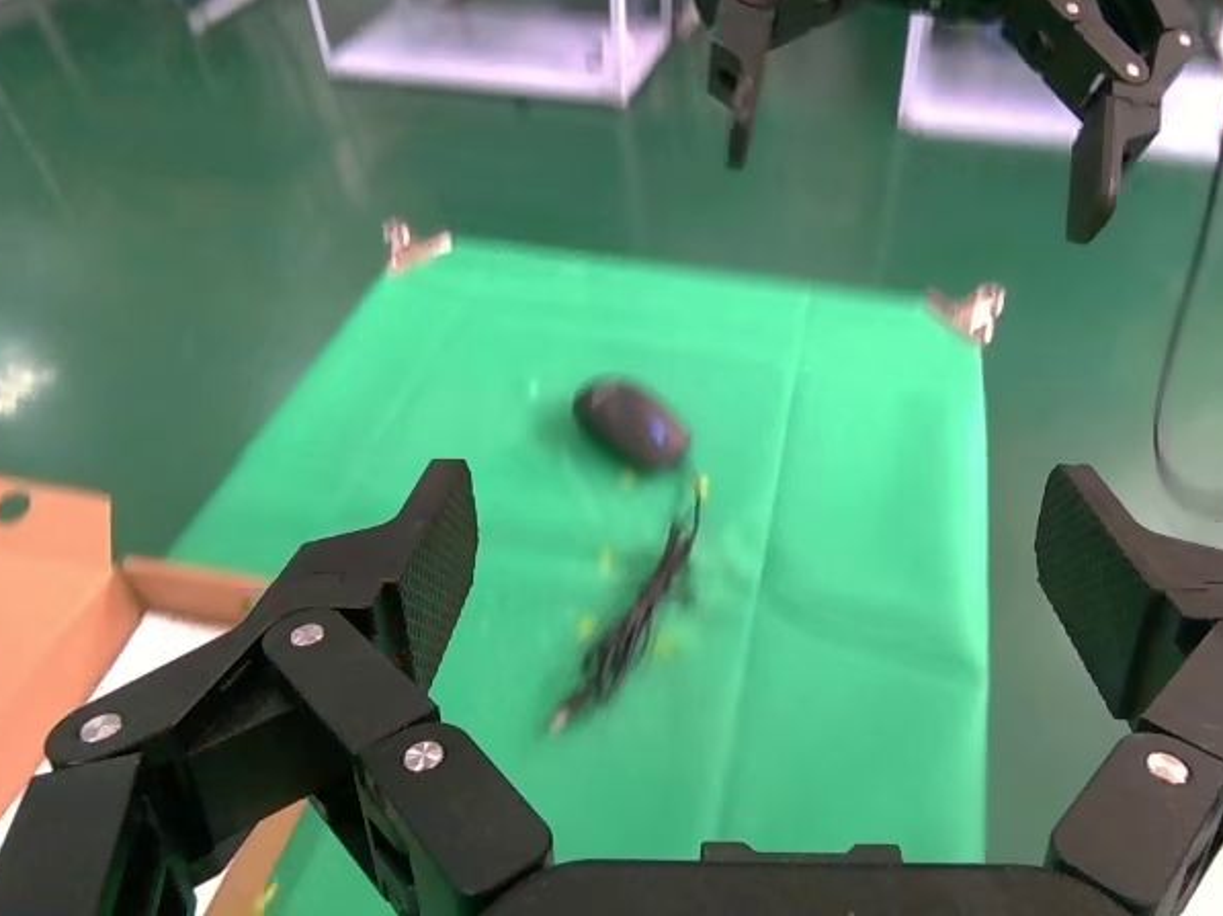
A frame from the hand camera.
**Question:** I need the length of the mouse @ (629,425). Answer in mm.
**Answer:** 90 mm

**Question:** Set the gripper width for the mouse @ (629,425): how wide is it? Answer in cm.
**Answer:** 5.2 cm

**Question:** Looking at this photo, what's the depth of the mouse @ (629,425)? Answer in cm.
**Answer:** 64.5 cm

